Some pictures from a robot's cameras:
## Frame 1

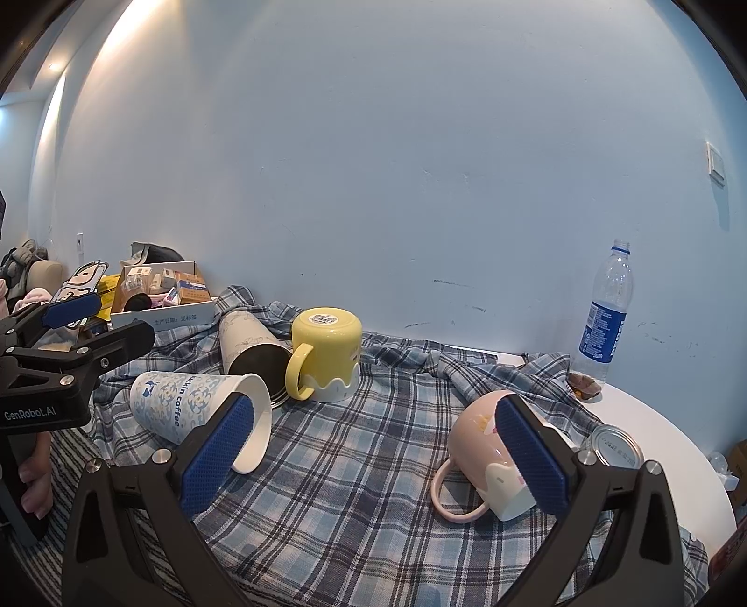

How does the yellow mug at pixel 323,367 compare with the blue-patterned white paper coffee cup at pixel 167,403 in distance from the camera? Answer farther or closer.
farther

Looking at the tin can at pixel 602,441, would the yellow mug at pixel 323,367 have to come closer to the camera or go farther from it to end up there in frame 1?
closer

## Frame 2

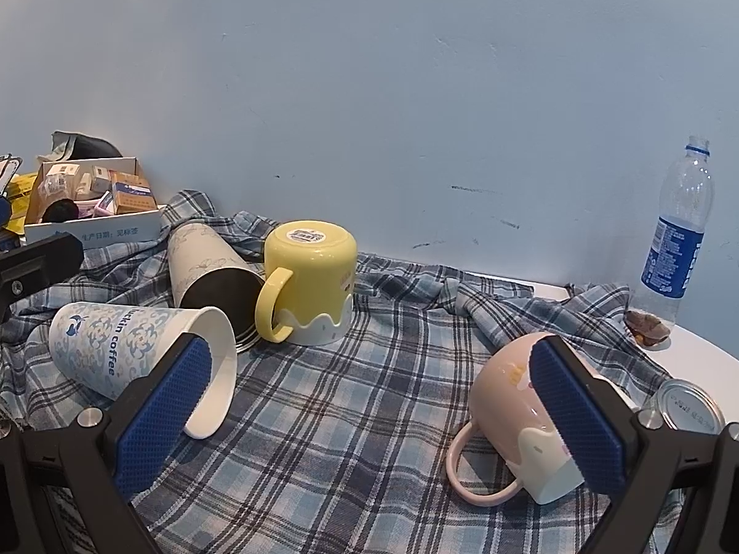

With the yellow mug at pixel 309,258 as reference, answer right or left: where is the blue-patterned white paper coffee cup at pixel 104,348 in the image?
left

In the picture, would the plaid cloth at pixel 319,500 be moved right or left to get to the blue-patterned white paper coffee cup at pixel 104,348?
left

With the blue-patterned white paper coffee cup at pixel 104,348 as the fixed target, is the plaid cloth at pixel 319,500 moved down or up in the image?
up

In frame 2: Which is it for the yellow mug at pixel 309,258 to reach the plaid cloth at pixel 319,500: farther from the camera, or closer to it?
closer

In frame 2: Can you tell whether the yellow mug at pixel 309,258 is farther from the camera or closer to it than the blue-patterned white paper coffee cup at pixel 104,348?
farther

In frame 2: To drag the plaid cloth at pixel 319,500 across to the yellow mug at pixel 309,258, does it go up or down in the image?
up

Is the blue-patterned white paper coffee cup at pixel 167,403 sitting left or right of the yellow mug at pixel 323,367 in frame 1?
left

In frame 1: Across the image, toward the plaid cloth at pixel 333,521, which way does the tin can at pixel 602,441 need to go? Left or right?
left

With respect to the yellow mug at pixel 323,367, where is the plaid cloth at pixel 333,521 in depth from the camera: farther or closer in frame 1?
closer

